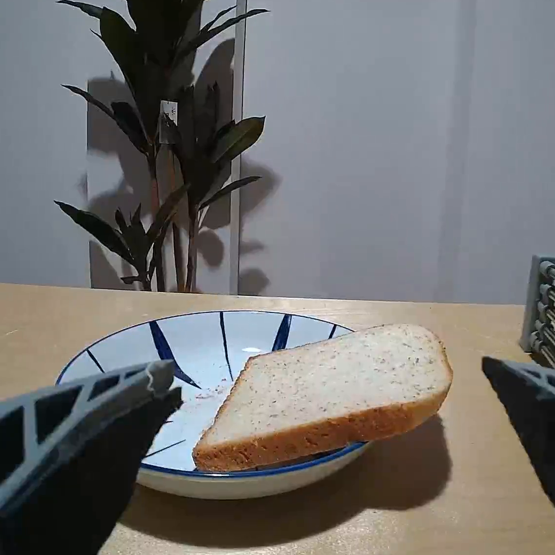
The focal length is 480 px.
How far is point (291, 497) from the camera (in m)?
0.228
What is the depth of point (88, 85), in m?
1.506
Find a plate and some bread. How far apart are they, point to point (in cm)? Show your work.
Plate: at (209, 346), depth ≈ 35.8 cm
Bread: at (318, 397), depth ≈ 24.9 cm
Offset across the image ≈ 8.8 cm
Depth offset = 35.8 − 24.9 = 10.9 cm
Total distance = √(offset across the image² + depth offset²) = √(8.8² + 10.9²) = 14.0 cm
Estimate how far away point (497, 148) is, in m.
1.617
